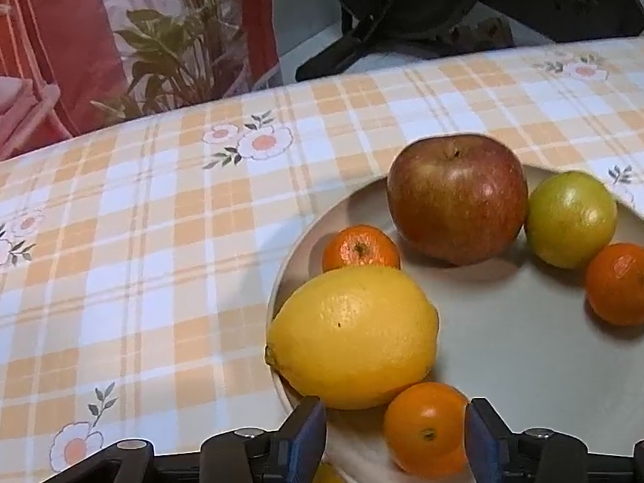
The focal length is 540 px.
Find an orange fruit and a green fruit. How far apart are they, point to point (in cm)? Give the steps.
Orange fruit: pixel (623, 274), depth ≈ 22.1 cm
Green fruit: pixel (572, 220), depth ≈ 23.6 cm
Offset across the image ≈ 3.2 cm
Depth offset = 23.6 − 22.1 = 1.5 cm
Distance = √(offset across the image² + depth offset²) = √(3.2² + 1.5²) = 3.5 cm
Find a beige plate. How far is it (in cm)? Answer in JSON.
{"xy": [519, 339], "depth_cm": 23.9}
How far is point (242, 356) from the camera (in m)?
0.24
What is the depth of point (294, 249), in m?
0.25
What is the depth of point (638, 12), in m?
1.00
